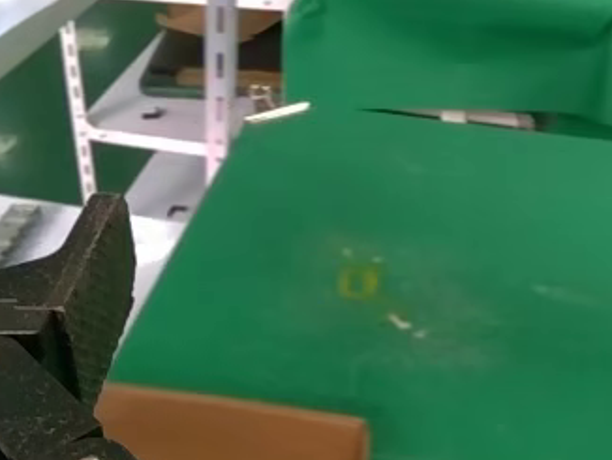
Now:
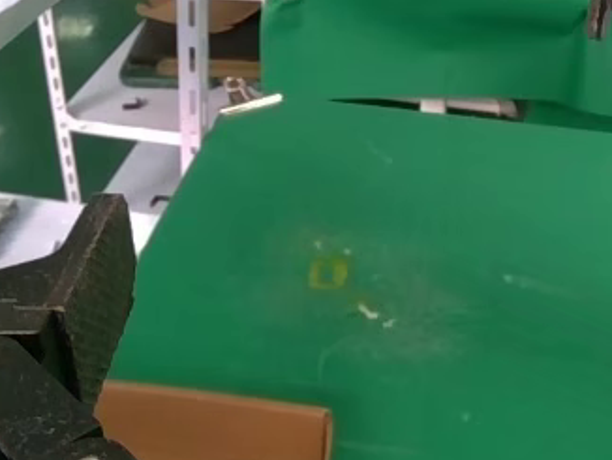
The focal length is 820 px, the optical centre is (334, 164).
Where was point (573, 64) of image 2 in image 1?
[598, 76]
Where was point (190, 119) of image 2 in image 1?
[216, 126]
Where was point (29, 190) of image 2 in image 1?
[50, 197]
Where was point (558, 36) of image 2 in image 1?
[584, 48]
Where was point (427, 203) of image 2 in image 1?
[456, 213]
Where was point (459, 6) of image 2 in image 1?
[482, 17]
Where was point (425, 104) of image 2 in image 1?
[446, 115]
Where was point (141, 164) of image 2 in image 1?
[159, 173]
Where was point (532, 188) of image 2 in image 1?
[562, 199]
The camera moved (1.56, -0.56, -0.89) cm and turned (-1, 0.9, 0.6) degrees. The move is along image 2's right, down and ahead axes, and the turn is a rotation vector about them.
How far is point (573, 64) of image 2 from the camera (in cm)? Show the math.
Match in image 1: (598, 76)
Lens distortion: small
Without the rotation = (598, 76) rotated by (1, -0.9, -0.6) degrees = (583, 59)
Shift in x = 583 - 573 = 10 px
Pixels from centre = 583 - 334 = 249 px
Depth = (focal length × move right - pixels from centre × move ahead) / shift = (820 × 1.56 - 249 × (-0.89)) / 10 = (1279.2 - (-221.61)) / 10 = 1500.81 / 10 = 150.1 cm
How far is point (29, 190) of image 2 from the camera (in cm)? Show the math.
Match in image 1: (50, 197)
Lens distortion: small
Without the rotation = (50, 197) rotated by (1, -0.9, -0.6) degrees = (36, 186)
Shift in x = 36 - 29 = 7 px, too small to triangulate
Depth ≈ 215.7 cm
